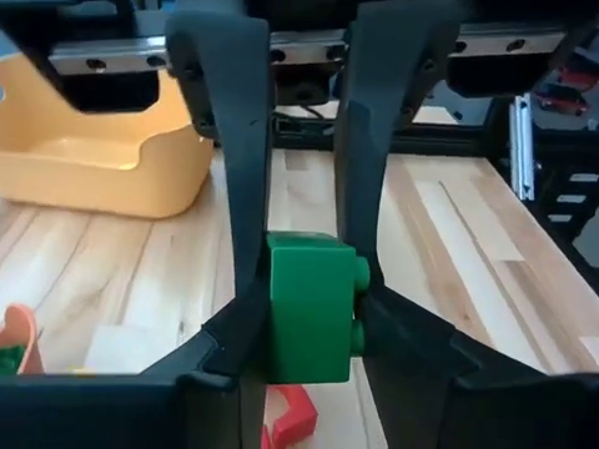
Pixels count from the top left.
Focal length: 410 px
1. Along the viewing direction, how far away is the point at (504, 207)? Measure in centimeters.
around 54.6 cm
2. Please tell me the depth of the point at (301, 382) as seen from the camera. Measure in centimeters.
around 9.3 cm
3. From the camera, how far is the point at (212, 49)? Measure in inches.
around 4.4 in
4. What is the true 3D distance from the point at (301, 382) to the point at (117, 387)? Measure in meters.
around 0.065 m
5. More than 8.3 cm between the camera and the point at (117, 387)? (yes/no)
no
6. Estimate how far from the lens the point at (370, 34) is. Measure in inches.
around 4.5 in
